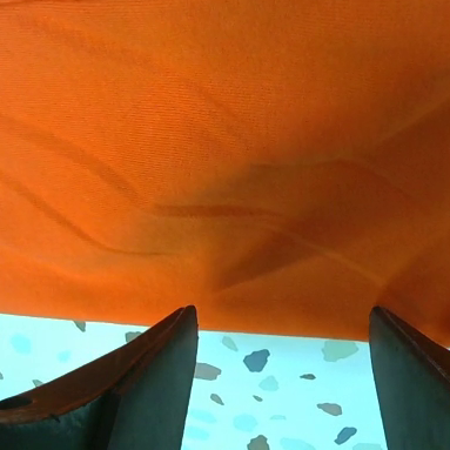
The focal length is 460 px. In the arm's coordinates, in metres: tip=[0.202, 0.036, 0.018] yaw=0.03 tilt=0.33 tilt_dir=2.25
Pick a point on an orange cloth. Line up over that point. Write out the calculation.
Orange cloth: pixel (281, 152)
Where the gripper would land: (287, 302)
Error right in the image ≈ 0.000 m
Error up in the image ≈ 0.056 m
Image right, in the arm's axes = (cos(yaw), sin(yaw)) = (cos(0.03), sin(0.03)) = (1.000, 0.030)
Image up, in the arm's axes = (-sin(yaw), cos(yaw)) = (-0.030, 1.000)
Move = error right × image right + error up × image up = 0.000 × (1.000, 0.030) + 0.056 × (-0.030, 1.000) = (-0.002, 0.056) m
Goal = tip + move = (0.202, 0.036) + (-0.002, 0.056) = (0.200, 0.092) m
Length of the move = √((-0.002)² + 0.056²) = 0.056 m
Lined up to begin with (within 0.02 m)? 0.056 ≥ 0.02, so no
